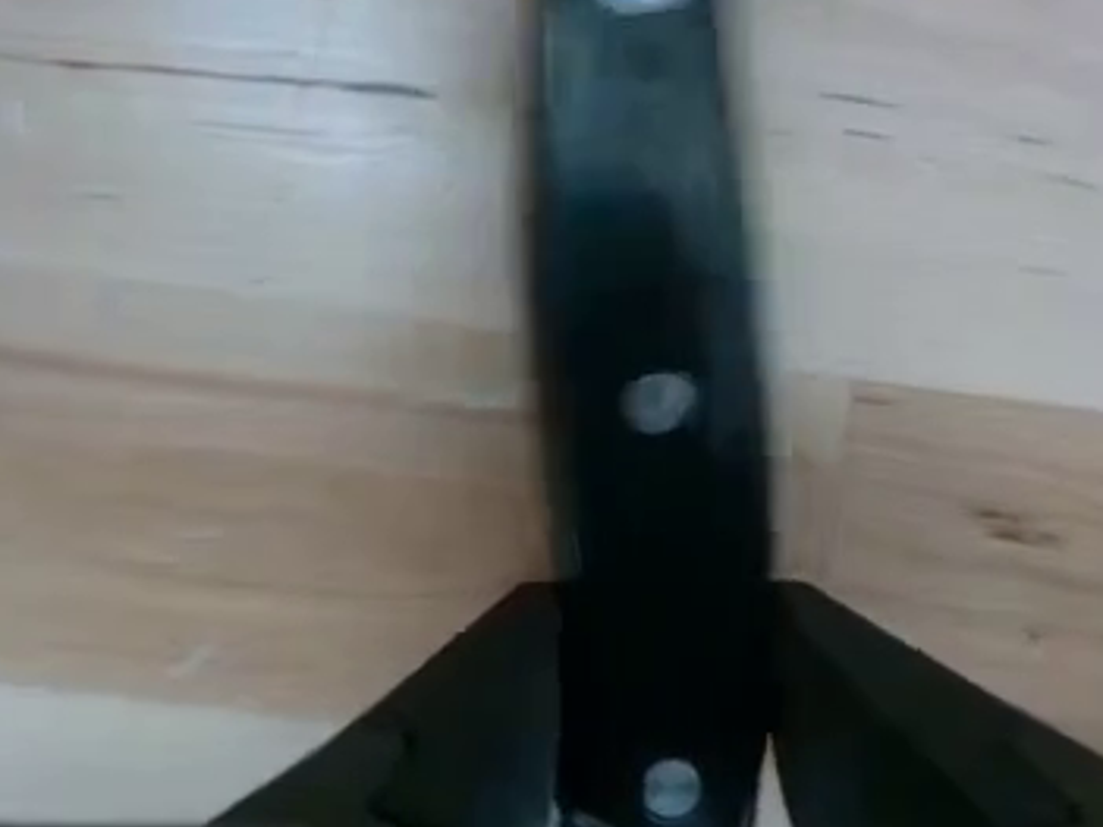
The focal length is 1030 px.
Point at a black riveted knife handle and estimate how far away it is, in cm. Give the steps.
Position in the image: (639, 259)
Edge pixels: (542, 396), (759, 385)
Apparent size = √((759 - 542)² + (396 - 385)²) = 217 px
Real size ≈ 2.0 cm
Depth = focal length · real size / apparent size = 1030 · 2.0 / 217 = 9.5 cm
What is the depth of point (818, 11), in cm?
10.2
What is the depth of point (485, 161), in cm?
10.2
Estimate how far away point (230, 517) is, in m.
0.104
